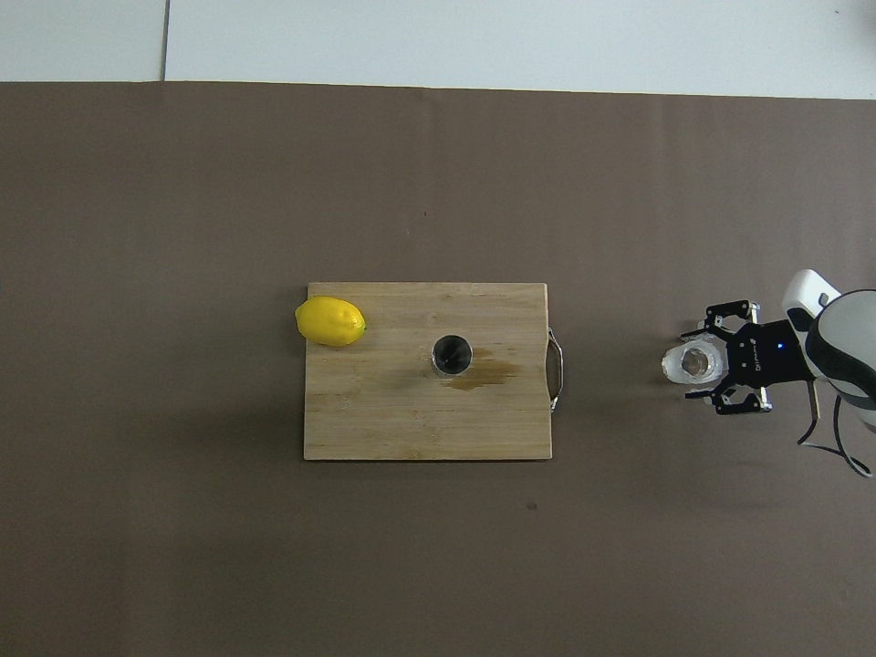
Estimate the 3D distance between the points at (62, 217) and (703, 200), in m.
0.93
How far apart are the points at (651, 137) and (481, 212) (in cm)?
28.0
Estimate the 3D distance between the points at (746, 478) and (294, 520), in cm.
62.0
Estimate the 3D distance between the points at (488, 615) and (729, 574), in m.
0.33
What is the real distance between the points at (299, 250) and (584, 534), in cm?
55.8
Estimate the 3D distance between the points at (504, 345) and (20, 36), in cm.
85.7
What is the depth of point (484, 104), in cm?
93.1
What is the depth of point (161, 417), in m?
0.85
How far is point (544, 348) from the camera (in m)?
0.86
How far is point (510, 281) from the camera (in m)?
0.89
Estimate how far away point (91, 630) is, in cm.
81.3
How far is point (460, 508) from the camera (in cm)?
85.0
